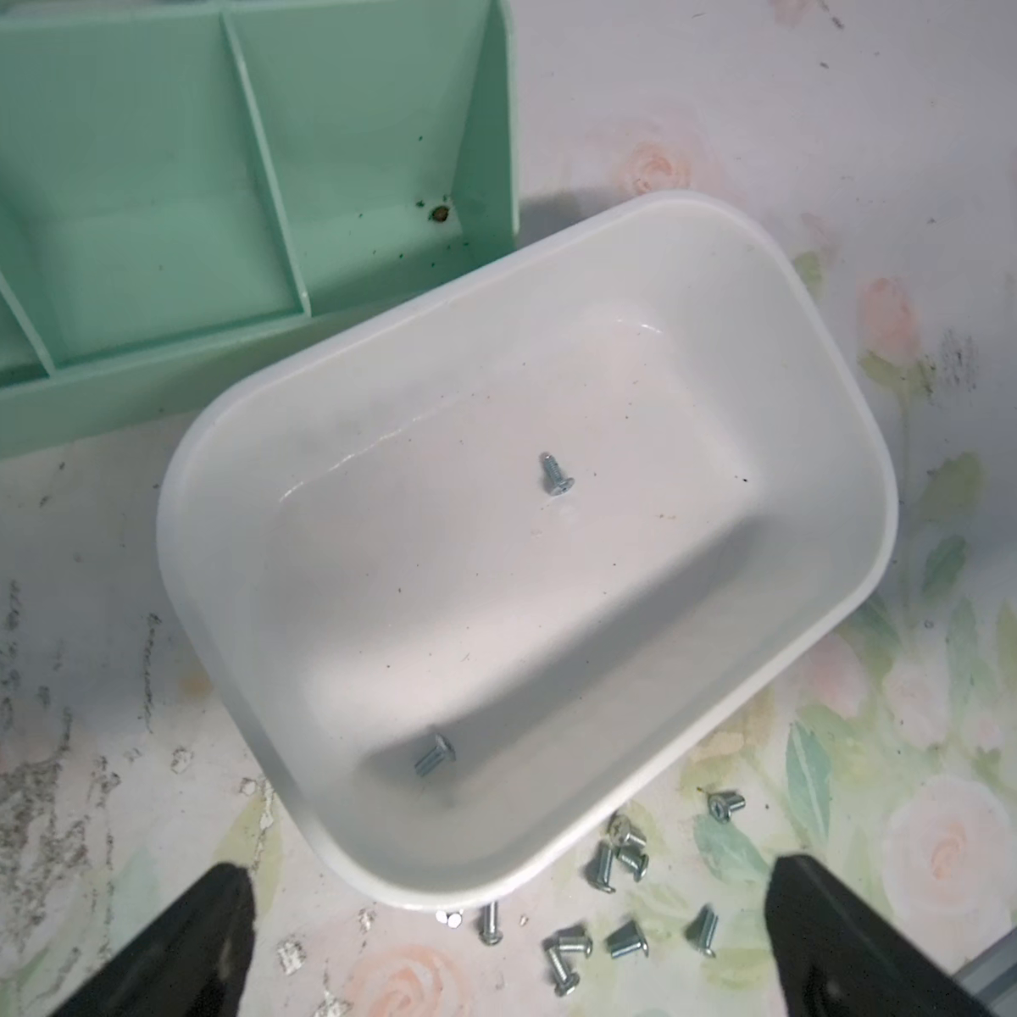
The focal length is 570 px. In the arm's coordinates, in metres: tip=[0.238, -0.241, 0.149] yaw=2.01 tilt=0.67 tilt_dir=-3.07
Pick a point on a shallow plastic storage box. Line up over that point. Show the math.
Shallow plastic storage box: pixel (397, 595)
Where the gripper would land: (419, 726)
Offset right in the image ≈ -0.010 m
Offset up in the image ≈ 0.049 m
Image right, in the arm's axes = (cos(yaw), sin(yaw)) = (cos(2.01), sin(2.01)) = (-0.425, 0.905)
Image up, in the arm's axes = (-sin(yaw), cos(yaw)) = (-0.905, -0.425)
Move = offset right · image right + offset up · image up = -0.010 · (-0.425, 0.905) + 0.049 · (-0.905, -0.425) = (-0.040, -0.030) m
Goal = tip + move = (0.238, -0.241) + (-0.040, -0.030) = (0.198, -0.271) m
Length of the move = √((-0.040)² + (-0.030)²) = 0.050 m
Lined up before the move (within 0.02 m)? 0.050 ≥ 0.02, so no
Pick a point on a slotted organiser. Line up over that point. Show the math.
Slotted organiser: pixel (52, 217)
Where the gripper would land: (419, 726)
Offset right in the image ≈ -0.129 m
Offset up in the image ≈ 0.165 m
Image right, in the arm's axes = (cos(yaw), sin(yaw)) = (cos(2.01), sin(2.01)) = (-0.425, 0.905)
Image up, in the arm's axes = (-sin(yaw), cos(yaw)) = (-0.905, -0.425)
Move = offset right · image right + offset up · image up = -0.129 · (-0.425, 0.905) + 0.165 · (-0.905, -0.425) = (-0.095, -0.187) m
Goal = tip + move = (0.238, -0.241) + (-0.095, -0.187) = (0.143, -0.428) m
Length of the move = √((-0.095)² + (-0.187)²) = 0.210 m
Lined up before the move (within 0.02 m)? 0.210 ≥ 0.02, so no
